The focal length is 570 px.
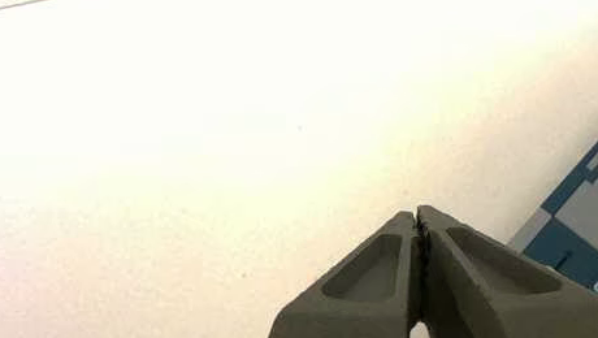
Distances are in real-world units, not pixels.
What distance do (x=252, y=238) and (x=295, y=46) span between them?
201mm

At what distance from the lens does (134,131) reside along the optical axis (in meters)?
0.531

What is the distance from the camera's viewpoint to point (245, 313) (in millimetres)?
438

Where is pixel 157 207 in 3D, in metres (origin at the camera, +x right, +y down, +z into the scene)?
(-0.115, 0.031, 0.492)

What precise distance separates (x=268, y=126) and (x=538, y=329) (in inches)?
17.63

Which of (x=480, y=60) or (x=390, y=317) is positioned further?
(x=480, y=60)

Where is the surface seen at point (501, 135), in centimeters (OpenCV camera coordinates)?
(17.9, -2.9, 47.9)

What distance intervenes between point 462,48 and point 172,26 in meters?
0.293

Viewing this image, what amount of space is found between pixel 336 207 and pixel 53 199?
0.239m

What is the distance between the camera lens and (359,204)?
0.467m

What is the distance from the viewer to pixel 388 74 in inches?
20.72

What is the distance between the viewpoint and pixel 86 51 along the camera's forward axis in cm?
58.6

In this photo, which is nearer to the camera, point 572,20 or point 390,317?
point 390,317

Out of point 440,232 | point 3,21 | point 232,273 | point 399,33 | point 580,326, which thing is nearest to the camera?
point 580,326

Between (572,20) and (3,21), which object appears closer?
(572,20)

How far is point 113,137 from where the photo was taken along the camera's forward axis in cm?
53.1

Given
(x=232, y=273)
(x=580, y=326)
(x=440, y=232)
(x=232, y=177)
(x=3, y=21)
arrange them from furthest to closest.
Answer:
1. (x=3, y=21)
2. (x=232, y=177)
3. (x=232, y=273)
4. (x=440, y=232)
5. (x=580, y=326)

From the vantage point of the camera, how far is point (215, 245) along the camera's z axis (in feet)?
1.536

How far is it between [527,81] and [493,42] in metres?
0.055

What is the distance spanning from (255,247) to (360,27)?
244mm

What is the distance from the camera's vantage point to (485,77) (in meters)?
0.510

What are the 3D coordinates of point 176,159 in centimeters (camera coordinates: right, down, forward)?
(-10.5, -0.9, 51.1)

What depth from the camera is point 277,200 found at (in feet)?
1.571
